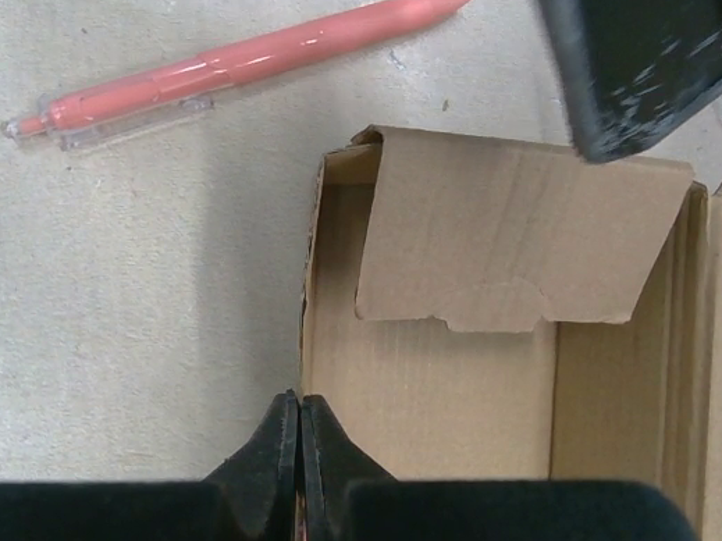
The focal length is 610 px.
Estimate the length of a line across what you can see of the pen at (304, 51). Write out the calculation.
Real size ~ 14.7 cm
Endpoints: (12, 138), (464, 5)
Apparent size = sqrt((464 - 12)**2 + (138 - 5)**2) = 471 px
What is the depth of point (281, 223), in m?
0.189
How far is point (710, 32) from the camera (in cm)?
8.3
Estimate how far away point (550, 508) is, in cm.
3.4
